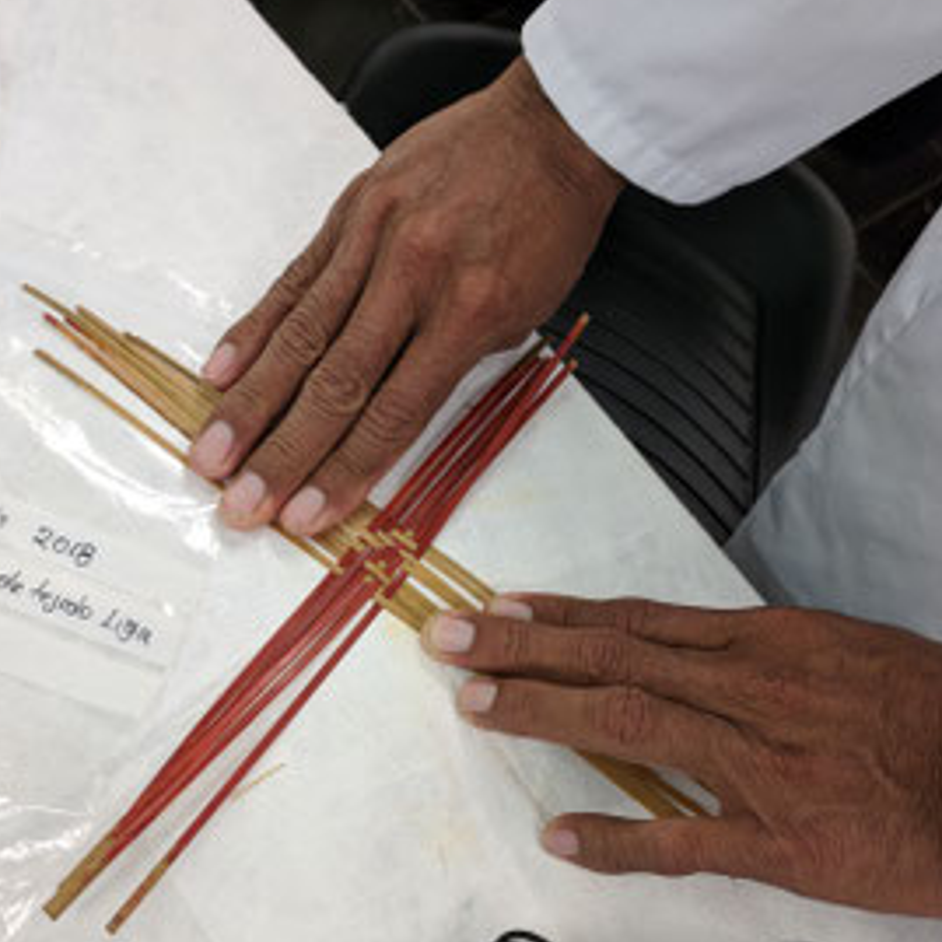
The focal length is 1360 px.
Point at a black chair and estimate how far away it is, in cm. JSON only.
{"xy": [674, 292], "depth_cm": 82.9}
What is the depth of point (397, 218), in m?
0.617
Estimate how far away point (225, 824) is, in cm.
54.9
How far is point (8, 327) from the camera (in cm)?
61.1
